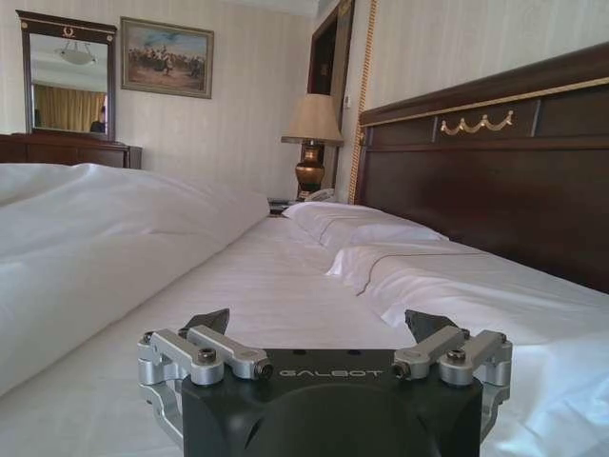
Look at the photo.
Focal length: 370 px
Q1. Estimate how far from the lens point column 15, row 442 is. I need it in millimeters. Number only.
A1. 370

Q2. Point column 520, row 208: less than 600 mm from camera? Write 1 for yes and 0 for no.
A2. 0

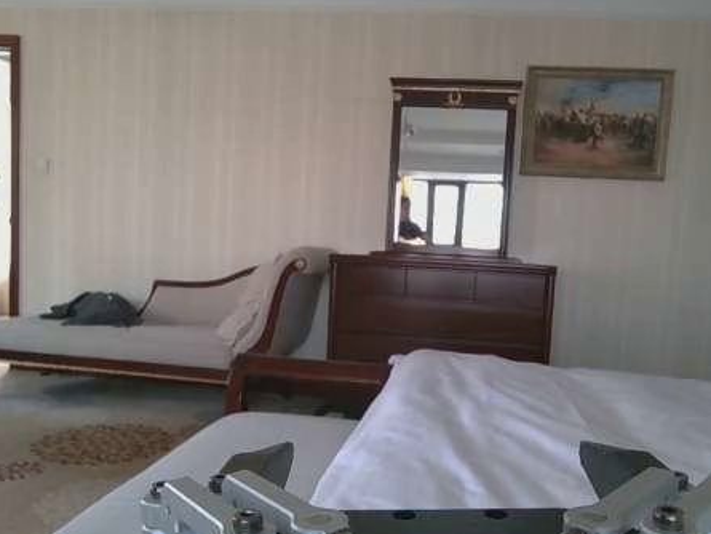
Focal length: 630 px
Q3. Estimate how far from the lens point column 186, row 194 is. I need it in millimeters. Number only.
A3. 3939

Q4. Point column 58, row 77: less than 2300 mm from camera? Write 1 for yes and 0 for no.
A4. 0

